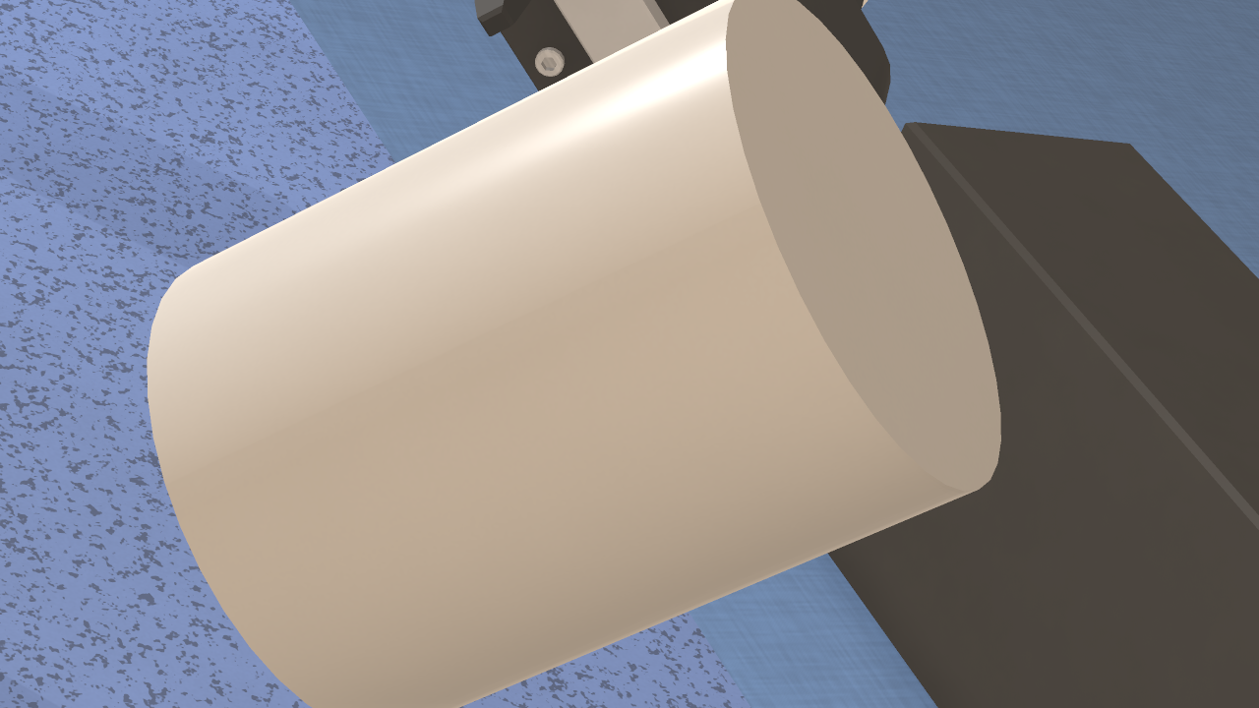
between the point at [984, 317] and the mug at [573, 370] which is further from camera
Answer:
The point at [984, 317].
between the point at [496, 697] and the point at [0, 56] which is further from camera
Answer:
The point at [0, 56].
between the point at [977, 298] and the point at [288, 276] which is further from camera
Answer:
The point at [977, 298].
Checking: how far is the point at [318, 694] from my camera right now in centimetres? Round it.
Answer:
44 cm.
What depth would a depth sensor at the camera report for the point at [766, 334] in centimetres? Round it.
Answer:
39 cm.
